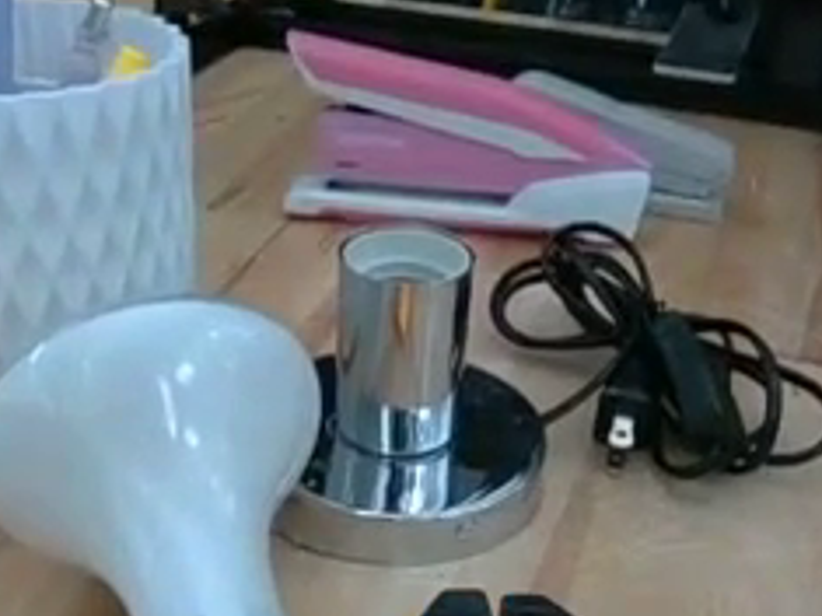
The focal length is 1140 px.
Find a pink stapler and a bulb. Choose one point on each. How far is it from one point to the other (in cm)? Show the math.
Pink stapler: pixel (452, 152), depth ≈ 52.1 cm
Bulb: pixel (141, 442), depth ≈ 27.0 cm
Gap in the image plane ≈ 16.5 cm
Depth gap = 52.1 - 27.0 = 25.1 cm
Total distance = sqrt(gap in the image plane^2 + depth gap^2) = sqrt(16.5^2 + 25.1^2) = 30.0 cm
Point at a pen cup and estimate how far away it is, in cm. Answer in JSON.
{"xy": [1, 204], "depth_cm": 31.2}
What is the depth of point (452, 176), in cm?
52.8
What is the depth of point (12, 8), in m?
0.371
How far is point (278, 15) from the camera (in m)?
0.782
